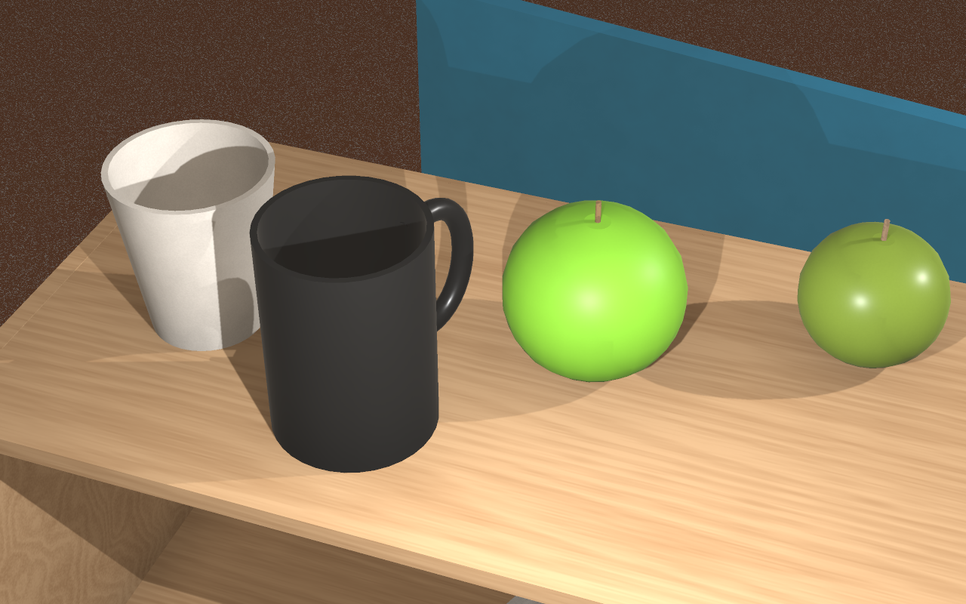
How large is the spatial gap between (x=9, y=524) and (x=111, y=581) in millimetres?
129

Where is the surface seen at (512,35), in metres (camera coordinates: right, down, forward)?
(0.027, -0.244, 1.468)

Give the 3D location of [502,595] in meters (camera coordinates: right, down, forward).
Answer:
(0.011, 0.171, 0.933)

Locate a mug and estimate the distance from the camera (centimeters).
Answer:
[356,328], 63.5 centimeters

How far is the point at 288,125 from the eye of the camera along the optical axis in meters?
3.305

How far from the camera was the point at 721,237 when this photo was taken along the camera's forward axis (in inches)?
32.16

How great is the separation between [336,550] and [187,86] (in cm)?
260.0

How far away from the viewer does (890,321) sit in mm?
697

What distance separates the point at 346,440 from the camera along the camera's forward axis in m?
0.672

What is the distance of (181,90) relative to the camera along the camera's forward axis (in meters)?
3.418

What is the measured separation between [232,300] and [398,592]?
27.3 cm

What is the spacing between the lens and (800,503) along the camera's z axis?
668 mm

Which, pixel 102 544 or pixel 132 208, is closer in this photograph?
pixel 132 208

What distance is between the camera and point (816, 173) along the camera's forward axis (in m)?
1.386

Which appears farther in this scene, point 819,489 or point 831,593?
point 819,489

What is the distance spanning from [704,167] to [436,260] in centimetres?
68.5

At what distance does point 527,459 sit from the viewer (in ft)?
2.262

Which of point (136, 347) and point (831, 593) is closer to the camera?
point (831, 593)
